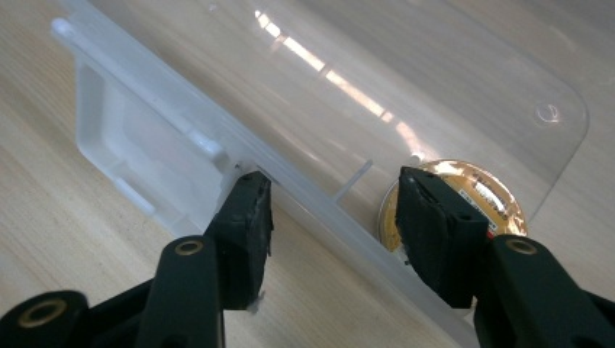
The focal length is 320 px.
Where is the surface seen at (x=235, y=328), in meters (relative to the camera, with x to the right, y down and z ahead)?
(-0.036, 0.079, 0.159)

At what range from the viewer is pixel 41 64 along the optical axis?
0.628 feet

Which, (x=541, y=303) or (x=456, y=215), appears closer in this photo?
(x=541, y=303)

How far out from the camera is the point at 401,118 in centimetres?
19.0

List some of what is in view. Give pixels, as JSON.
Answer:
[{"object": "white latch", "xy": [145, 145]}, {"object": "tin", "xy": [464, 196]}]

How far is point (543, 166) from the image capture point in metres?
0.185

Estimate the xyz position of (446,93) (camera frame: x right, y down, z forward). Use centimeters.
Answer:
(8.6, -5.0, 19.5)

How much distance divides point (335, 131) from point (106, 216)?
136mm

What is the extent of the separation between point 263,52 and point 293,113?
0.149ft

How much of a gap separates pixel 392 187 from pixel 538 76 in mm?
126

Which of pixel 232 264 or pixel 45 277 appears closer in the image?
pixel 232 264

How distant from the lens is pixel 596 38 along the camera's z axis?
0.207 metres

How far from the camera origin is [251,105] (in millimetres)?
189

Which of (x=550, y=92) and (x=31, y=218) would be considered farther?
(x=550, y=92)

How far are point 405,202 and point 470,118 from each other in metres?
0.127

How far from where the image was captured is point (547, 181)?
18.3cm

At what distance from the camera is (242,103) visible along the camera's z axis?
18.9 centimetres

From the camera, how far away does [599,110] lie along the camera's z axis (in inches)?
7.68
